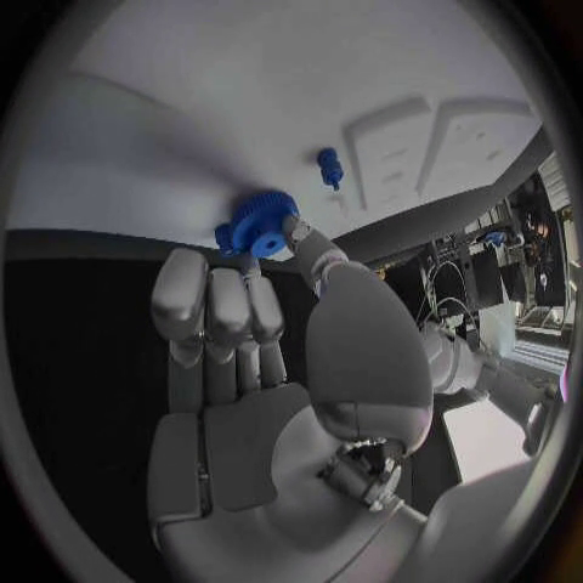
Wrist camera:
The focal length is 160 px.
Let me know the depth of pixel <238, 245>. (Unit: millimeters) No need to be exact. Leave out the unit.
Answer:
133
Let me know the depth of pixel <208, 218>. (Unit: millimeters) No need to be exact. Leave out the unit.
Answer:
124
Is pixel <196, 236> more remote from the camera than pixel <337, 224>?
Answer:
No.
which is deeper pixel <279, 135> or pixel <305, 163>
Answer:
pixel <305, 163>
